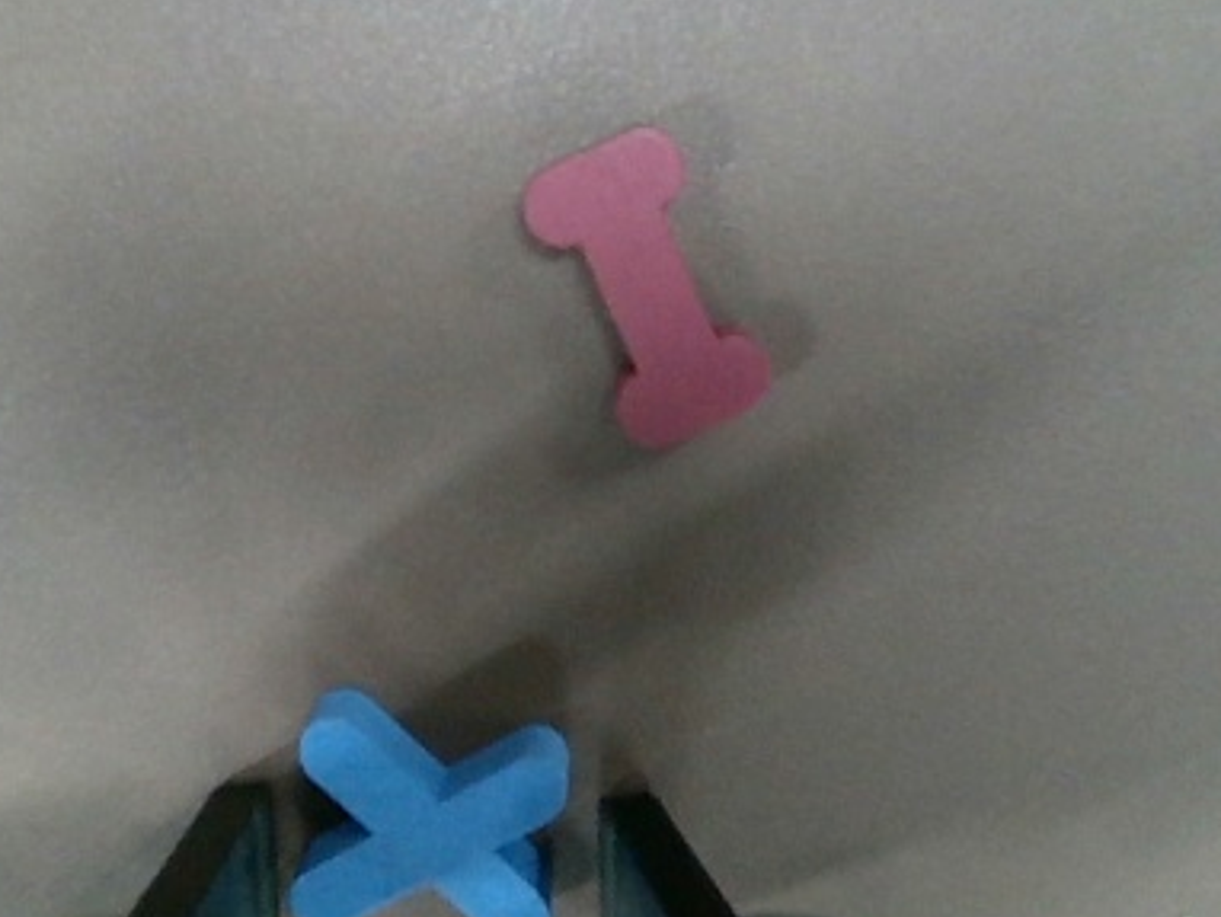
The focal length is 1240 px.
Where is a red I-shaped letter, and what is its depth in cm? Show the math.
Location: (650, 289)
Opposite edges: (585, 151), (715, 425)
Apparent size = sqrt((715 - 585)^2 + (425 - 151)^2) = 303 px
True size: about 3.2 cm
Depth = focal length * true size / apparent size = 1240 * 3.2 / 303 = 13.1 cm
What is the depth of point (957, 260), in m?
0.132
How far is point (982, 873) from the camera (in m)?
0.149
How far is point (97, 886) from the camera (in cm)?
15.4
